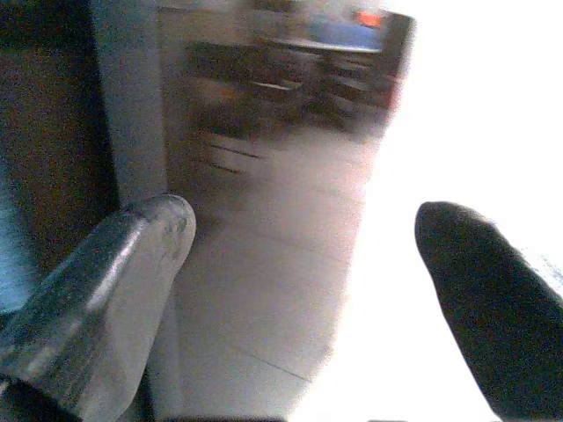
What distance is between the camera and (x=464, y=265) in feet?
0.265

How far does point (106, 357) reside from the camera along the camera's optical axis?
0.060m

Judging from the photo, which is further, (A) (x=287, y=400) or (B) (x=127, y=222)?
(A) (x=287, y=400)

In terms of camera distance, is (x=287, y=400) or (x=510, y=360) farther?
(x=287, y=400)

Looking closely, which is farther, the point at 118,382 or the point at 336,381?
the point at 336,381

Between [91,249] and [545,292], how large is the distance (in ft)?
0.268

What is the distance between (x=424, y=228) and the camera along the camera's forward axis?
0.097 metres

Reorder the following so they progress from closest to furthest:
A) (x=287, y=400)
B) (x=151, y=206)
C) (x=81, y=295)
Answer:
(x=81, y=295) < (x=151, y=206) < (x=287, y=400)

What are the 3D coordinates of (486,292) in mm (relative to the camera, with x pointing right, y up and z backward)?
(42, -18, -74)

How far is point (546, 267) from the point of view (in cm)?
6.6

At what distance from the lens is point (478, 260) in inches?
2.97

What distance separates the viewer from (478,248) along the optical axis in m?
0.076

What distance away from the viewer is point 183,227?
0.303 ft

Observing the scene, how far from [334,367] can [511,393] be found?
939 millimetres

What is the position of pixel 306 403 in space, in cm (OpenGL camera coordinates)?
(6.1, -48.5, -87.9)

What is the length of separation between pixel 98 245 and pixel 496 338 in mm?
81

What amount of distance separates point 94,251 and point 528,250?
8.4 cm

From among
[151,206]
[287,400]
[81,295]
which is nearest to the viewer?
[81,295]

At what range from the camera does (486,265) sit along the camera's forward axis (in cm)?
7.3

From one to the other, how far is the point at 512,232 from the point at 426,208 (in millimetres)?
25

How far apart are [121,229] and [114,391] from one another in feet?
0.098

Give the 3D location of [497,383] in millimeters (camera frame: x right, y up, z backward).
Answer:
(43, -35, -71)

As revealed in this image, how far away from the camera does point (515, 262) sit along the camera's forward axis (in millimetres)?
67
